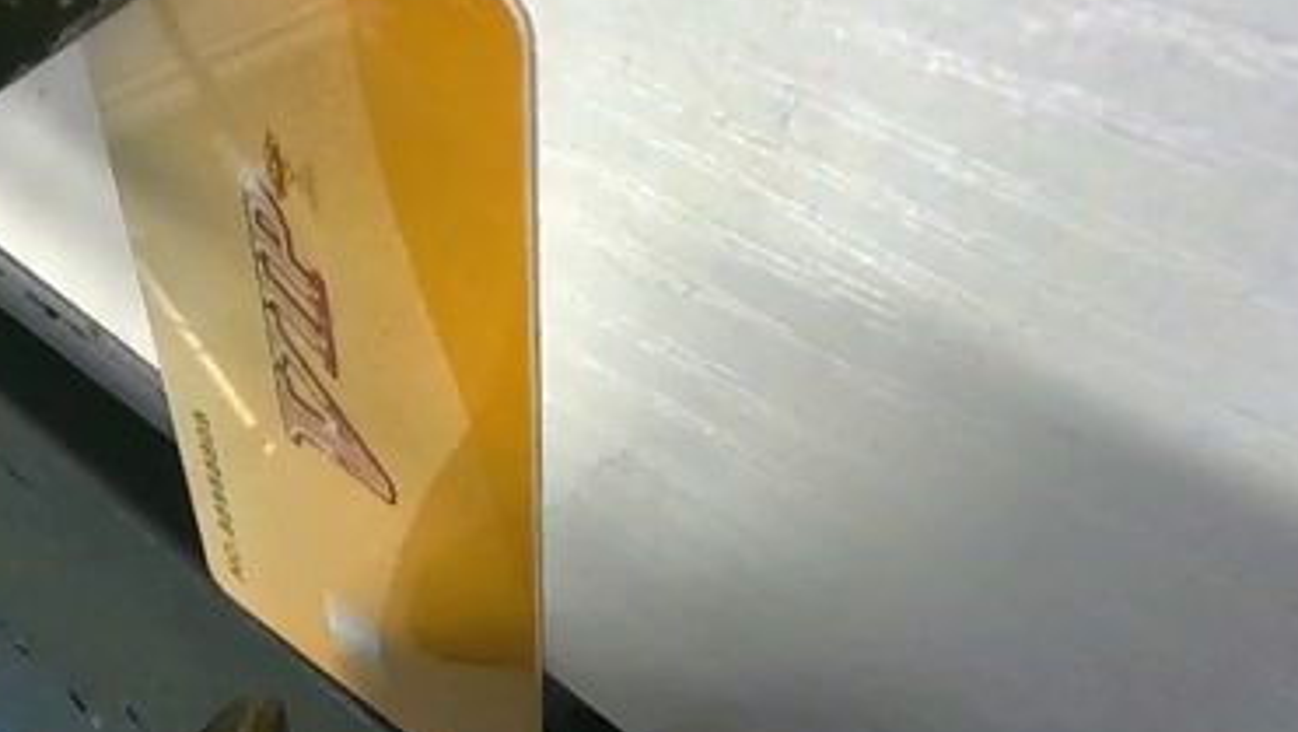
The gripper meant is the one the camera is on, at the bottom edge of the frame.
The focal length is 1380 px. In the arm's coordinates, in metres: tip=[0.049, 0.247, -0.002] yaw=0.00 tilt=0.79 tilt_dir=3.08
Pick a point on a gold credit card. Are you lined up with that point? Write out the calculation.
Gold credit card: pixel (313, 89)
Going straight down, the gripper lands at: (423, 729)
Offset right in the image ≈ -0.010 m
Offset up in the image ≈ 0.071 m
Image right, in the arm's axes = (cos(yaw), sin(yaw)) = (cos(0.00), sin(0.00)) = (1.000, 0.000)
Image up, in the arm's axes = (-sin(yaw), cos(yaw)) = (0.000, 1.000)
Move = offset right × image right + offset up × image up = -0.010 × (1.000, 0.000) + 0.071 × (0.000, 1.000) = (-0.010, 0.071) m
Goal = tip + move = (0.049, 0.247) + (-0.010, 0.071) = (0.039, 0.318) m
Length of the move = √((-0.010)² + 0.071²) = 0.072 m
Lined up (within 0.02 m)? 0.072 ≥ 0.02, so no
